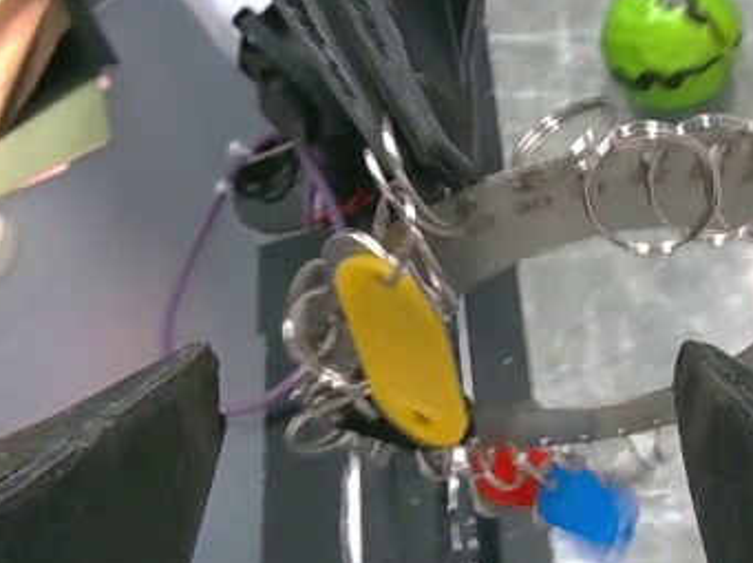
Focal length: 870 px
Q1. If the true camera distance of the green ball were mistakenly recorded as the distance of the yellow key near 402,345, would the recorded value for the yellow key near 402,345 be too low or too high?
A1. too high

Q2. Which way in the image would the green ball need to slide to cover the yellow key near 402,345, right or left?
A2. left

Q3. Counting items across the picture from one side, which side, left or right, should you count from for the green ball to be counted after the yellow key near 402,345?
A3. left

Q4. Pulled directly away from the camera, would the green ball lead the way ahead of the yellow key near 402,345?
A4. yes

Q5. Which is nearer to bumping into the top border of the picture: the yellow key near 402,345 or the green ball?
A5. the green ball

